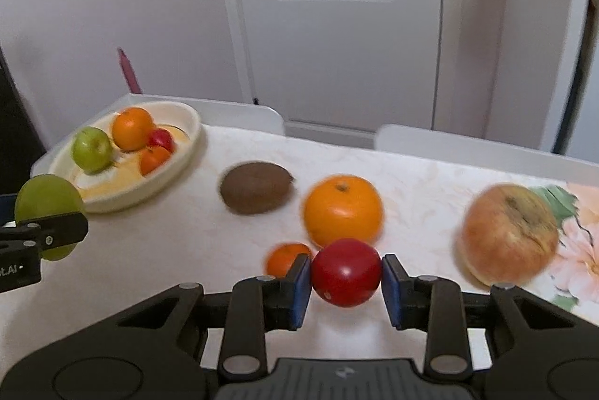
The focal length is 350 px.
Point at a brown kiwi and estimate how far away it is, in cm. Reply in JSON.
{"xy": [253, 188], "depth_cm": 28.7}
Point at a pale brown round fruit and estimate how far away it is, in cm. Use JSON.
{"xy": [508, 237], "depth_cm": 19.6}
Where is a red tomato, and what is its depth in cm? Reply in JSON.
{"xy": [345, 271], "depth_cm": 12.9}
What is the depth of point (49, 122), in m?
0.666
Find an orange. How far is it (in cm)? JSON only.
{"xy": [342, 207], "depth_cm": 24.4}
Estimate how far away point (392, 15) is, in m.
1.085
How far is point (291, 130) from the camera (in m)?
1.550
